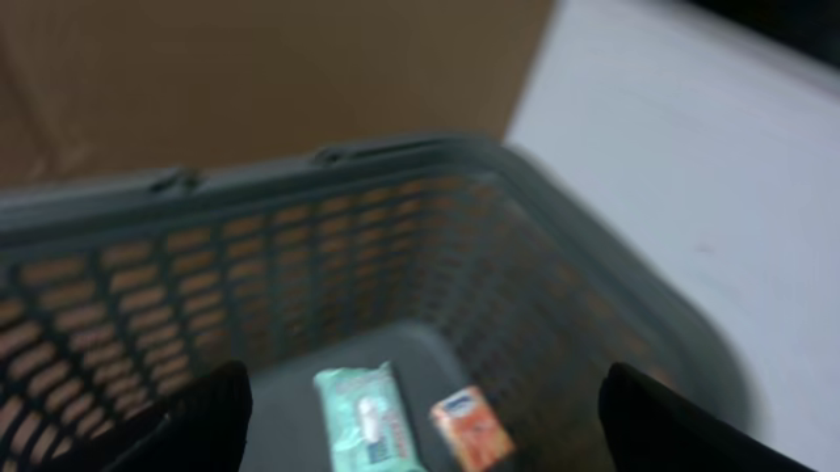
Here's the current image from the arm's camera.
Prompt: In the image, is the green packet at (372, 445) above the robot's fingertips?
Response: no

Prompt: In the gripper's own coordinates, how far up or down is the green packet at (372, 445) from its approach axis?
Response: down: 27.9cm

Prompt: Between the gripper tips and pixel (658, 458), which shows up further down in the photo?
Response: pixel (658, 458)

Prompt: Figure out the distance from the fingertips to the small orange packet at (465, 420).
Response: 36.3cm

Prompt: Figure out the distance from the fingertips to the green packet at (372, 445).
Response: 34.6cm

